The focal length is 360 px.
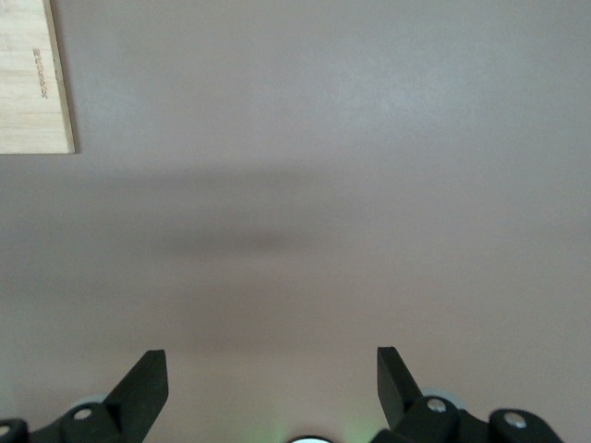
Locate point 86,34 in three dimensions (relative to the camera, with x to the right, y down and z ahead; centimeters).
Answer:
(-32.2, -28.7, 53.8)

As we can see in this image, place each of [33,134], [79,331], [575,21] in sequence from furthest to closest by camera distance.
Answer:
[79,331], [33,134], [575,21]

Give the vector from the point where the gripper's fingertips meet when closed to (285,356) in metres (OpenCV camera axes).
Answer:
(-0.011, 0.185, 0.488)

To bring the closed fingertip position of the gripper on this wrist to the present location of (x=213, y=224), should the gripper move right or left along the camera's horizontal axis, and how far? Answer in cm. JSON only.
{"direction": "left", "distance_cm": 13.0}

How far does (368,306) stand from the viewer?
2.009 feet

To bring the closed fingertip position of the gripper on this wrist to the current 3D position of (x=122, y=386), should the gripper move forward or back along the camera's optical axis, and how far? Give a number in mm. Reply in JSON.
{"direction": "back", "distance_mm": 42}

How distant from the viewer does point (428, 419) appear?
9.9cm

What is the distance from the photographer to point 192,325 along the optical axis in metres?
0.652

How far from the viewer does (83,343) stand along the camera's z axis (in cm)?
68.3

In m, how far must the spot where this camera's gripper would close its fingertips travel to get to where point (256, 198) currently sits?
0.433

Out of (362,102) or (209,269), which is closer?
(362,102)

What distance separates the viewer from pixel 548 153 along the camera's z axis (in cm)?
52.5

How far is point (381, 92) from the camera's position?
1.719ft

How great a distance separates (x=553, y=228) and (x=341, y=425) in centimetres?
51.1

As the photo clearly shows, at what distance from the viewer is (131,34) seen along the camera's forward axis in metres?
0.533

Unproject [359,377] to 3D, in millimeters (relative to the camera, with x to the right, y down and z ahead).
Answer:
(113, 281, 650)

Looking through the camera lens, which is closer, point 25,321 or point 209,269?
point 209,269

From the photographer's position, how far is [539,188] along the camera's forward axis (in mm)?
539

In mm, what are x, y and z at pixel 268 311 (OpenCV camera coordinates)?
(-52, 156, 631)

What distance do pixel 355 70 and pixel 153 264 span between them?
0.462 meters

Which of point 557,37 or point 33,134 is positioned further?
point 33,134

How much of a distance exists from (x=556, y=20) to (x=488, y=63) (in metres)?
0.096

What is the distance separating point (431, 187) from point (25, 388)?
2.871 ft

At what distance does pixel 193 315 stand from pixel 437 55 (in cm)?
57.8

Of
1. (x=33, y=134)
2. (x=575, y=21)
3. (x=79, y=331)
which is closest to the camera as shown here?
(x=575, y=21)

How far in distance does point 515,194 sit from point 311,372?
45.8 centimetres

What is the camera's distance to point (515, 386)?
0.627 m
